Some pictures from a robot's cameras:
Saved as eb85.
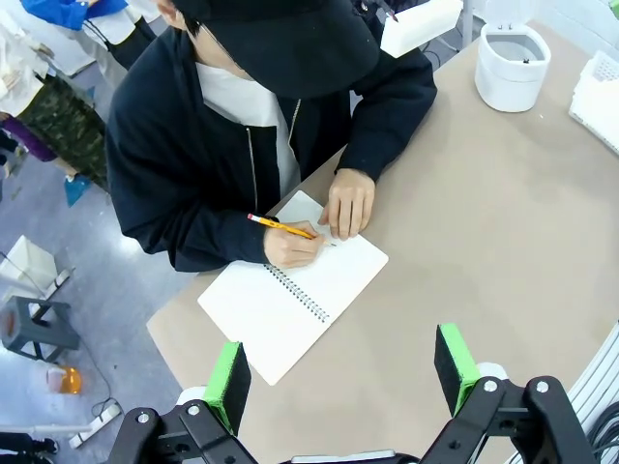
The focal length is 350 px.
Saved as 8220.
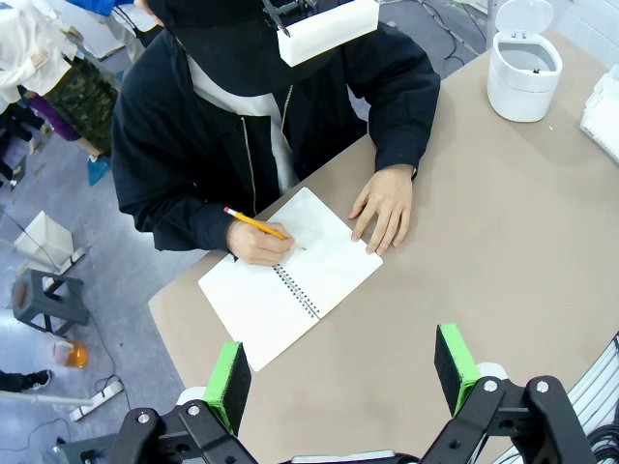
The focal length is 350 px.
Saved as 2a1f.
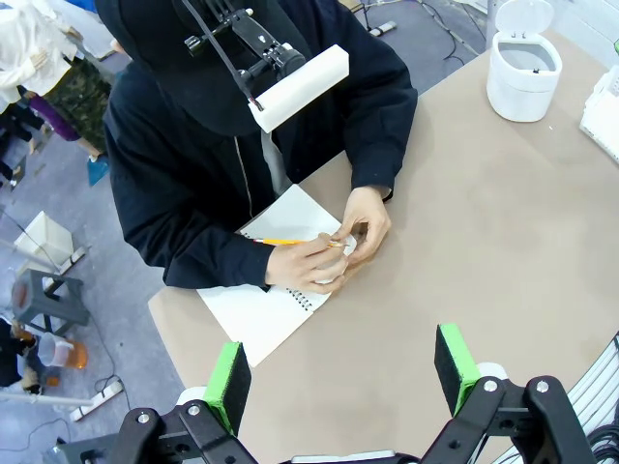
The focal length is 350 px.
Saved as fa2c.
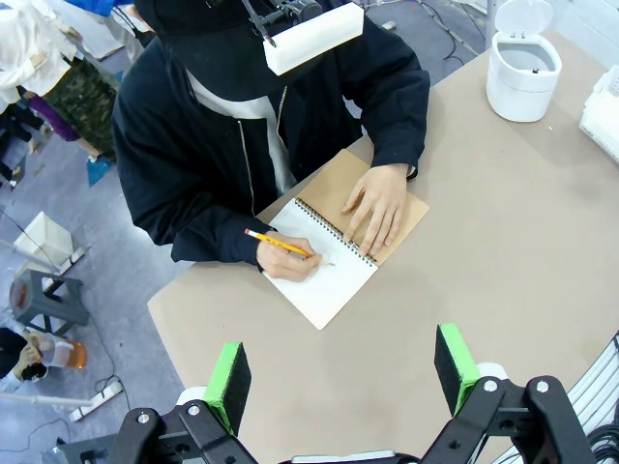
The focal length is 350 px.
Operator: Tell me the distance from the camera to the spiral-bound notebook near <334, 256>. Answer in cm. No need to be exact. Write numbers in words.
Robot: Fifty-nine centimetres.
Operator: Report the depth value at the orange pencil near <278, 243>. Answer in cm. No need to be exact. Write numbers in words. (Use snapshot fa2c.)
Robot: Fifty-four centimetres.
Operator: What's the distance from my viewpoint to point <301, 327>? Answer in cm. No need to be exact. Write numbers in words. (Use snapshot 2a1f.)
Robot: Fifty-six centimetres.
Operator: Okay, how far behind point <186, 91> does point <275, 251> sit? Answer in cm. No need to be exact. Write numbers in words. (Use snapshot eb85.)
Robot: Eight centimetres.
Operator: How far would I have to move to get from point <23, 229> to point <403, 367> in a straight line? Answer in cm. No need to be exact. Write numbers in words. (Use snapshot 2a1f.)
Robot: Three hundred fourteen centimetres.
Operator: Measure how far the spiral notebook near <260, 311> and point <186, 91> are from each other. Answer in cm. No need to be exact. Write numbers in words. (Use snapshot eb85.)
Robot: Thirty-seven centimetres.
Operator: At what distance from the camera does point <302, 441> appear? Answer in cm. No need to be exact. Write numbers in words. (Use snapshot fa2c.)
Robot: Forty-nine centimetres.
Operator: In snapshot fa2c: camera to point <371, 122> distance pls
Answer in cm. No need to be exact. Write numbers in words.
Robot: Sixty-two centimetres.
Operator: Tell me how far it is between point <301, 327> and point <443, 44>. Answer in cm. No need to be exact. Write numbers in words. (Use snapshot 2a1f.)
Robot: Two hundred four centimetres.
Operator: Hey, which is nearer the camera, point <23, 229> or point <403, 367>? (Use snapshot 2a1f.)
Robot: Point <403, 367>.
